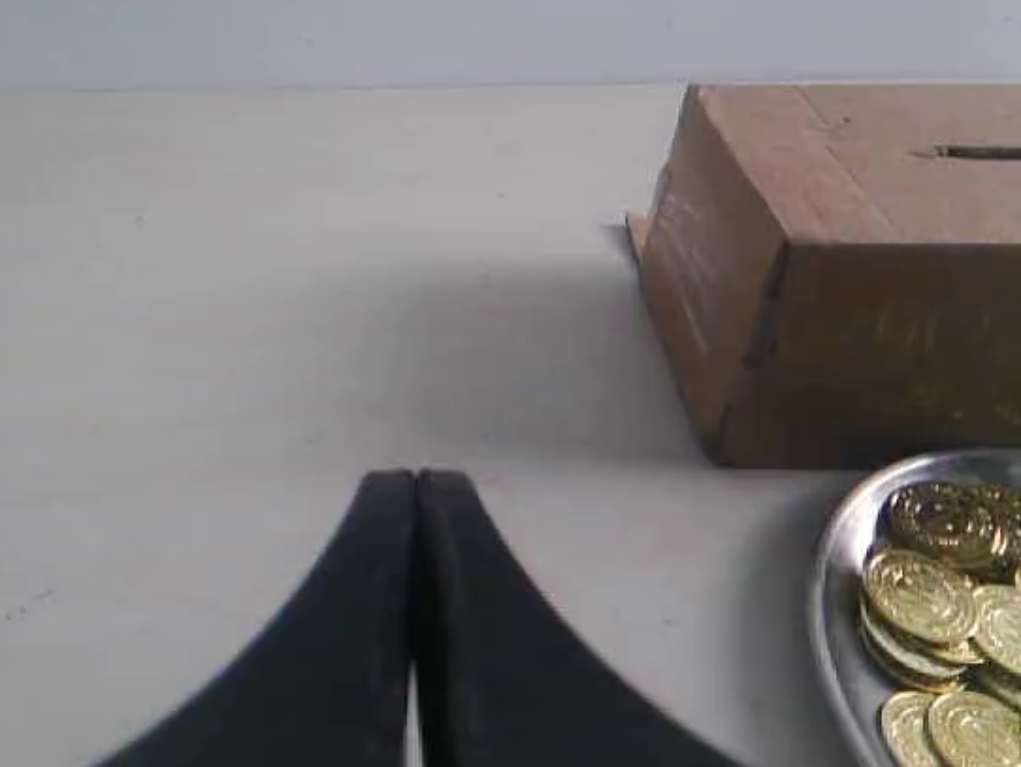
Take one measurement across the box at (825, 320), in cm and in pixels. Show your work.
Actual size: about 16.4 cm
Edge pixels: (825, 85), (825, 466)
Apparent size = 466 - 85 = 381 px
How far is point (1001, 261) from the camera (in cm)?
31.1
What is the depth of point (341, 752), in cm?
6.1
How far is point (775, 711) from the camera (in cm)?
28.7
